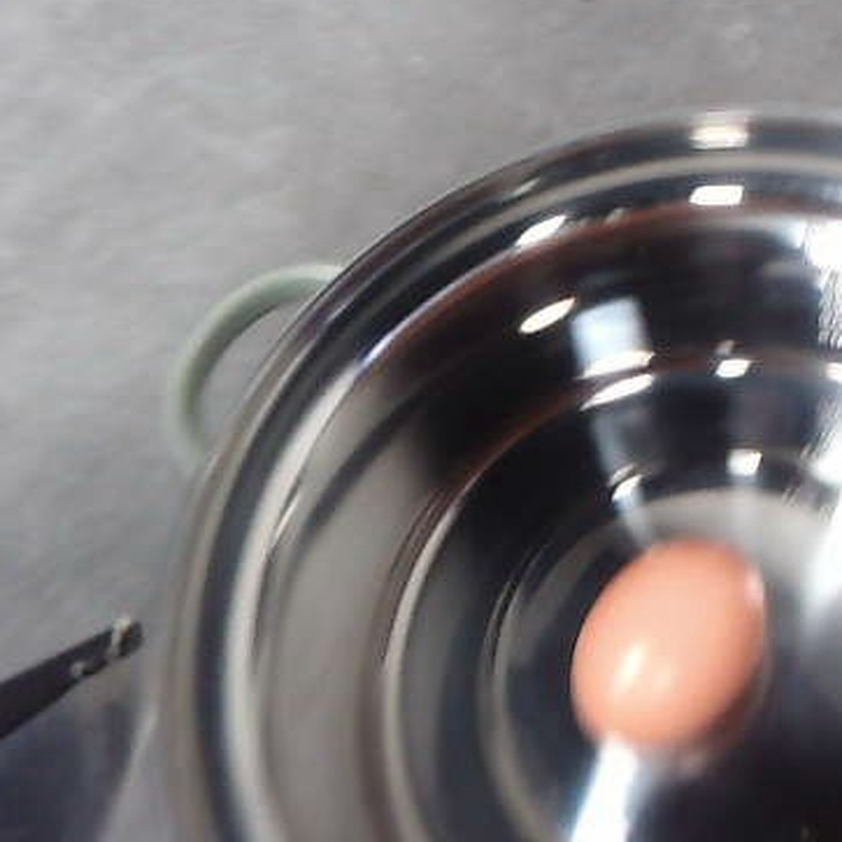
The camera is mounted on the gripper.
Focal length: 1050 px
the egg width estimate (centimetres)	4.7
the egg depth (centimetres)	25.5
